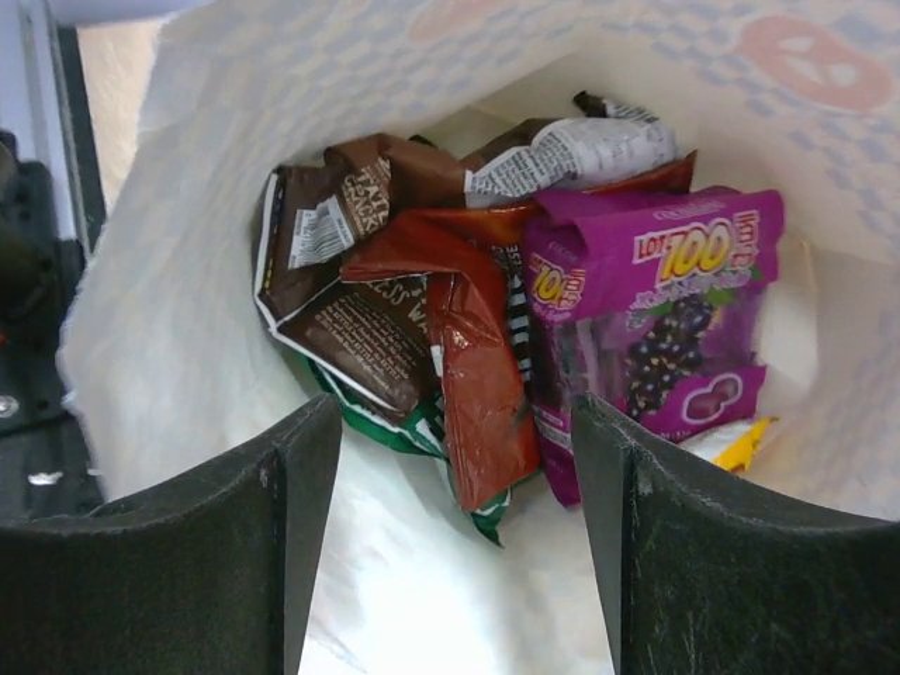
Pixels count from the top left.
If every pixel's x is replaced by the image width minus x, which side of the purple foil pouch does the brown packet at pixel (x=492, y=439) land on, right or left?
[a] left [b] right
[b]
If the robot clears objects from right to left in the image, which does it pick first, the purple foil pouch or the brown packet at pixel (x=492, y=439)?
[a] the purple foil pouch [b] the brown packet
[a]
